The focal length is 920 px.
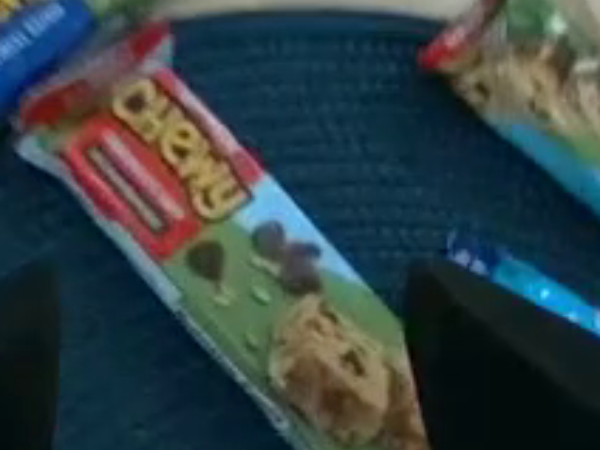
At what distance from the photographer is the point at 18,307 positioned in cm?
8.8

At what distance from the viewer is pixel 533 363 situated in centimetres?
8.1

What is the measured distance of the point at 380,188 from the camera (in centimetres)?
21.1

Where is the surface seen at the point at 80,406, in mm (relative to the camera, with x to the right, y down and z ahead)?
(-43, 35, 177)

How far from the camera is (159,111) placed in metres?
0.182

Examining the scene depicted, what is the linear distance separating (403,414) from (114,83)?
3.37 inches

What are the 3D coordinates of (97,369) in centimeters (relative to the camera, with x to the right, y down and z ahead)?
(-4.0, 2.8, 18.0)

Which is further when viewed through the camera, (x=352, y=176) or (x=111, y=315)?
(x=352, y=176)

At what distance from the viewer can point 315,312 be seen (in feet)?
0.600

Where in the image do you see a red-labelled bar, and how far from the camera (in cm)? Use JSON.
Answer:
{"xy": [278, 292], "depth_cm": 18.1}

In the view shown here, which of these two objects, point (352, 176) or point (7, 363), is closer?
point (7, 363)

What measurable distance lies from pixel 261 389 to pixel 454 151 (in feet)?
0.251

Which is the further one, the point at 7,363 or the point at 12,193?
the point at 12,193

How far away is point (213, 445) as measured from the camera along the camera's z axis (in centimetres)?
18.4

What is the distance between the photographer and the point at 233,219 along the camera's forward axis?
0.181 m

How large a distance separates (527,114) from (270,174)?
0.059 m

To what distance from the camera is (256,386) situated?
0.179 meters
